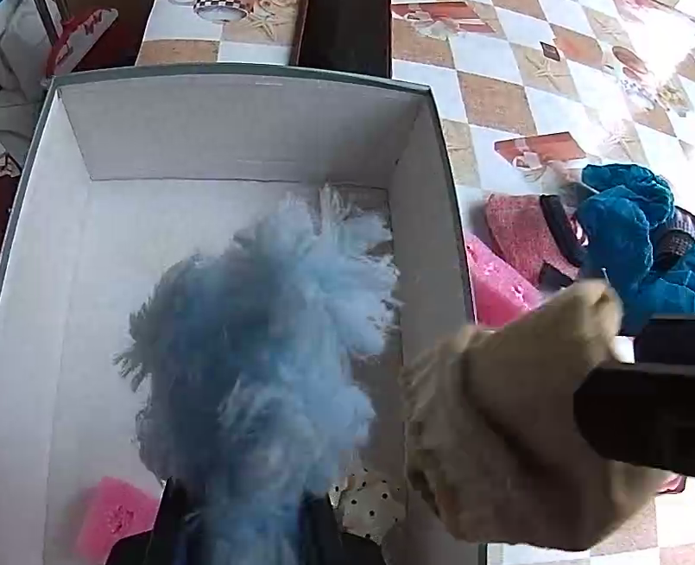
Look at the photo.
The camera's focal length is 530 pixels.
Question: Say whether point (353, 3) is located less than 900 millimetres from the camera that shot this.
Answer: Yes

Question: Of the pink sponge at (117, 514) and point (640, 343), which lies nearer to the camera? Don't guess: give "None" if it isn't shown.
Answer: Point (640, 343)

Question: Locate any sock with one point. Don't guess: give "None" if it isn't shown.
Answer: (505, 428)

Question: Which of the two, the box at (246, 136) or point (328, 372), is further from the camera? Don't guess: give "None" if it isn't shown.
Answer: The box at (246, 136)

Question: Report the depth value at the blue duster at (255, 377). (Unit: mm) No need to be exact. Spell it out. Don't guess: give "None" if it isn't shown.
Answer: Ninety-five millimetres

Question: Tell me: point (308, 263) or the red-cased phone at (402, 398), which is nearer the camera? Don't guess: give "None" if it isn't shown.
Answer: None

